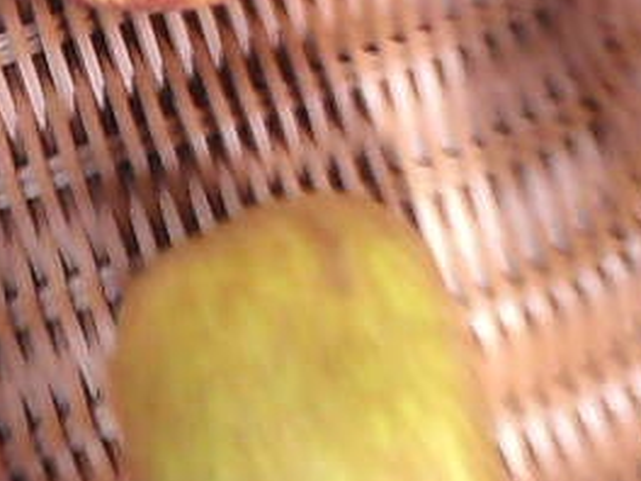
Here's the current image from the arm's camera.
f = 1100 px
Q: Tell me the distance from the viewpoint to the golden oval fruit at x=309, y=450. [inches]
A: 5.5 in.
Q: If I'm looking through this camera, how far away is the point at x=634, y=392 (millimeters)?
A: 199 mm.
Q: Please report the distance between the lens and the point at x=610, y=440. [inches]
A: 7.8 in.
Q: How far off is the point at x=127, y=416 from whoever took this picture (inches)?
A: 5.9 in.
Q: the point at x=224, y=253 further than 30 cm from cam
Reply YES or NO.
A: NO.
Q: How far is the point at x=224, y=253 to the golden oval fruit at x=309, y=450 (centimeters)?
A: 2.8 cm.
